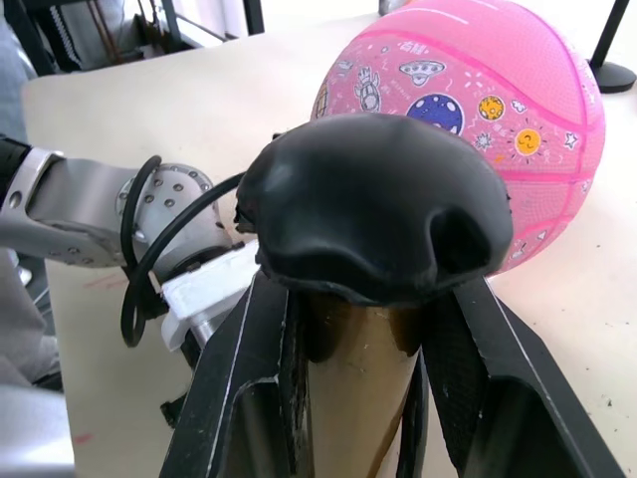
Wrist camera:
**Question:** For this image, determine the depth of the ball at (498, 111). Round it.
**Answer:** 18 cm

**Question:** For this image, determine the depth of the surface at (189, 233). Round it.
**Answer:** 21 cm

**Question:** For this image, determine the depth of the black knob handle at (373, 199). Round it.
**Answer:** 6 cm

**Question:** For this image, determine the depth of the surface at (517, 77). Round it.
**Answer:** 18 cm

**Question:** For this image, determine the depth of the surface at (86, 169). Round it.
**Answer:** 23 cm

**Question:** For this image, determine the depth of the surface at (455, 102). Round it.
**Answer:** 18 cm

